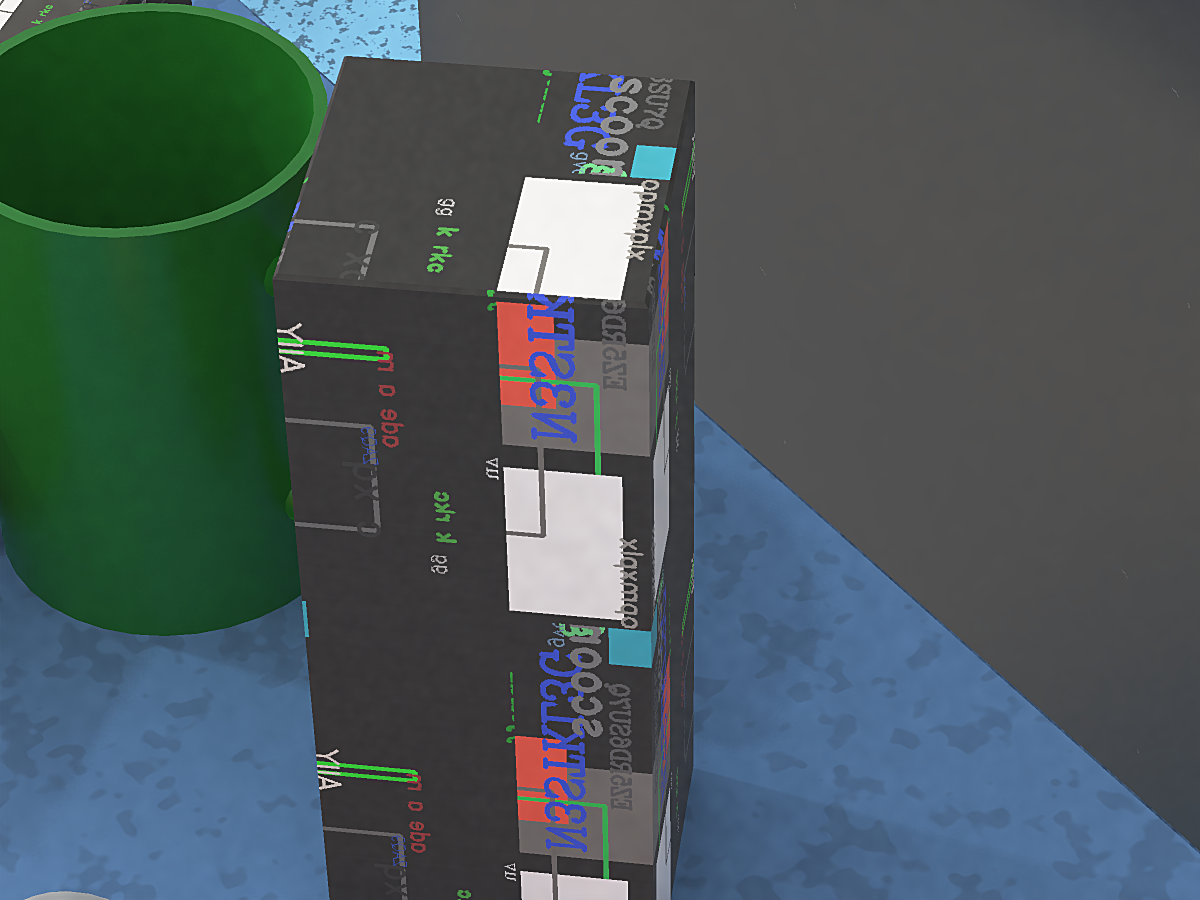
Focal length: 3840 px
Say which is nearer to the lens: the mug at (149, 314) or the box at (496, 478).
(A) the box (B) the mug
A
Say which is nearer to the lens: the point at (259, 362) or the point at (978, 264).
(A) the point at (978, 264) (B) the point at (259, 362)
B
Where along the depth axis is the point at (592, 874), counting from the camera?
(A) 252 centimeters (B) 76 centimeters (C) 138 centimeters (D) 42 centimeters
B
From this vantage point, how far off is the point at (578, 560)?
(A) 42 centimeters (B) 70 centimeters
B
